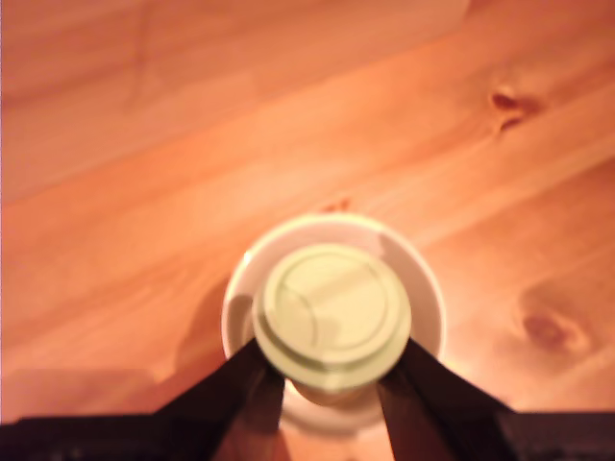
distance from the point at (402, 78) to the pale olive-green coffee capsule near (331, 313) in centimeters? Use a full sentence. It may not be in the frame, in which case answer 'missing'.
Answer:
A string stretched from the point at (402, 78) to the pale olive-green coffee capsule near (331, 313) would measure 23.6 cm.
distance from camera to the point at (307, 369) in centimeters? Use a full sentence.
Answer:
Relative to the camera, the point at (307, 369) sits at a depth of 9.6 cm.
